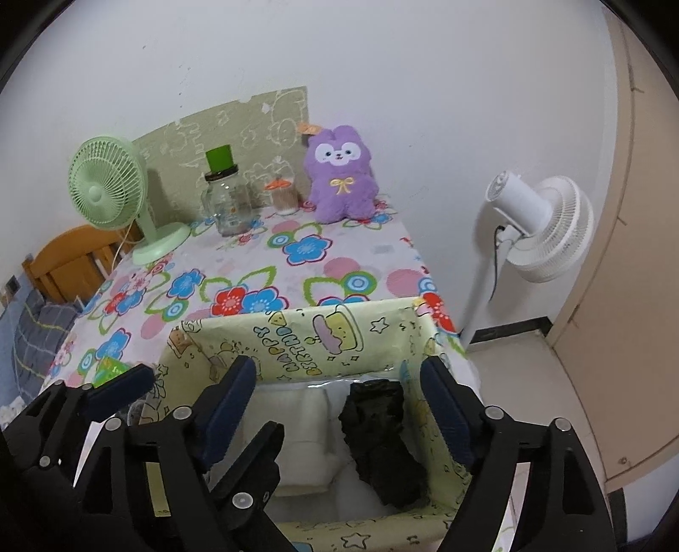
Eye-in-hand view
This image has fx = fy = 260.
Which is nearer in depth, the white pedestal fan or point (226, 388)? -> Point (226, 388).
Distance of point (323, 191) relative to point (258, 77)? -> 0.316 metres.
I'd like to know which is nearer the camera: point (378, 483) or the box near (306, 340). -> Point (378, 483).
